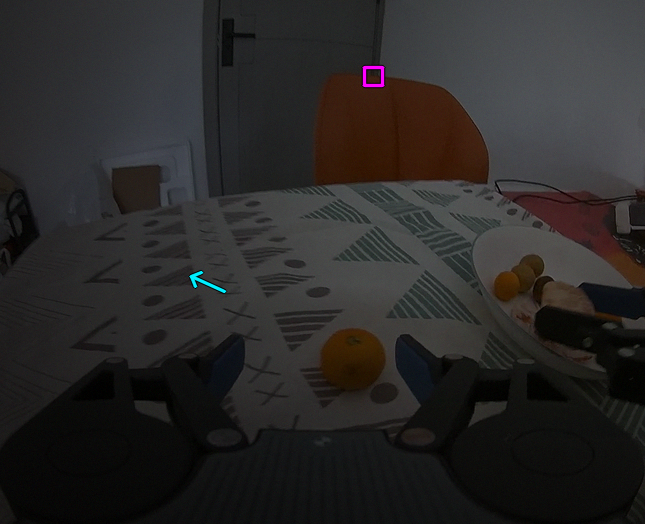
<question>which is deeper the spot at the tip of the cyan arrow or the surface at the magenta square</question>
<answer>The surface at the magenta square.</answer>
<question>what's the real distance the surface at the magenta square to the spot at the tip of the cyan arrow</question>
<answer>About 66.0 cm.</answer>
